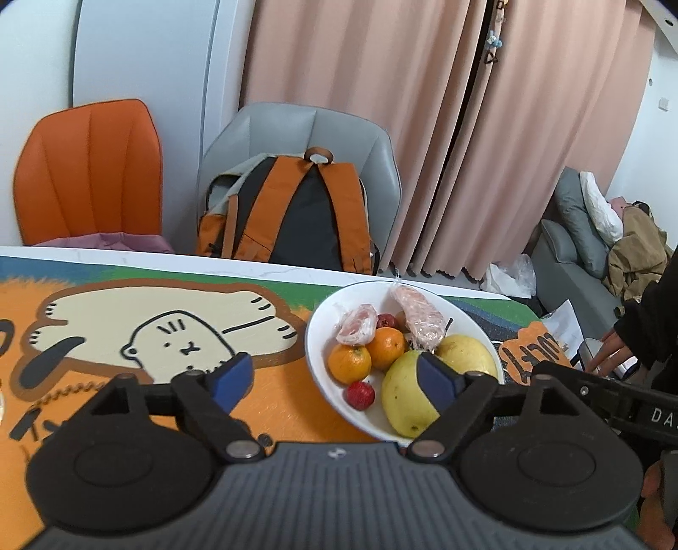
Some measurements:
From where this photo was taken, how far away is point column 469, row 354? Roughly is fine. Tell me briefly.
Somewhere near 10 inches.
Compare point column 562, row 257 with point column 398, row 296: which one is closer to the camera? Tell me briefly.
Point column 398, row 296, I think.
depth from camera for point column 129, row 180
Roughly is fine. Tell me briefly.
Point column 129, row 180 sits about 28 inches away.
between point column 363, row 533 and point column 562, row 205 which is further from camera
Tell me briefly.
Point column 562, row 205 is the farther one.
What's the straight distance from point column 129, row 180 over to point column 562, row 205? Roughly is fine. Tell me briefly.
approx 87 inches
